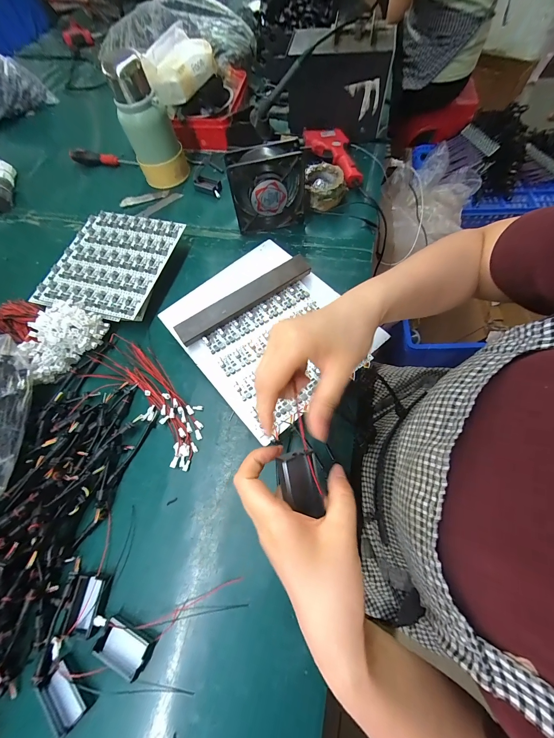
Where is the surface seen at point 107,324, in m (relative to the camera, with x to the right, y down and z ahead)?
(-0.263, -0.069, 0.431)

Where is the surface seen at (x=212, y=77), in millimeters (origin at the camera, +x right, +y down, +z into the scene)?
(-134, -607, 577)

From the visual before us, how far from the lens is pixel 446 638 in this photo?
19.2cm

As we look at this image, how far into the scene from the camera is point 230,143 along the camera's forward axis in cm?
55.7

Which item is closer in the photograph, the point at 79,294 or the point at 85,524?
the point at 85,524

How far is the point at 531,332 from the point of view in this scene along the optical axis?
20.6 cm

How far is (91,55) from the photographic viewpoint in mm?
826

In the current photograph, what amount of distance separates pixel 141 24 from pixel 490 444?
3.633 ft

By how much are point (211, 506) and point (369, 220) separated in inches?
20.49

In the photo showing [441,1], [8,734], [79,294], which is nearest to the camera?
[8,734]

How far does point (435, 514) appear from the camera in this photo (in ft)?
0.628

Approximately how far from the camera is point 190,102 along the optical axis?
560 millimetres

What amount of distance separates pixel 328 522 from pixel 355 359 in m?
0.116

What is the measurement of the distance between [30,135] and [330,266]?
0.912 m

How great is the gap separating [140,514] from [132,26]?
1.090 meters

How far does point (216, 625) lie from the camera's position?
0.933ft

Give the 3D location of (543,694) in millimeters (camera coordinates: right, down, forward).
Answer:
(132, 162, 138)

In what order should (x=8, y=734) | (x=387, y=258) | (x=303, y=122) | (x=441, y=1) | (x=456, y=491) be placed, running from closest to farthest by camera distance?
(x=456, y=491)
(x=8, y=734)
(x=303, y=122)
(x=387, y=258)
(x=441, y=1)

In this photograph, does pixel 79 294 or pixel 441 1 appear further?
pixel 441 1

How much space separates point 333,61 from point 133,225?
1.475 ft

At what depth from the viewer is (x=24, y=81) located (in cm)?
67.2

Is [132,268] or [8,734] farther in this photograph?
[132,268]

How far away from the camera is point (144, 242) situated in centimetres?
47.4
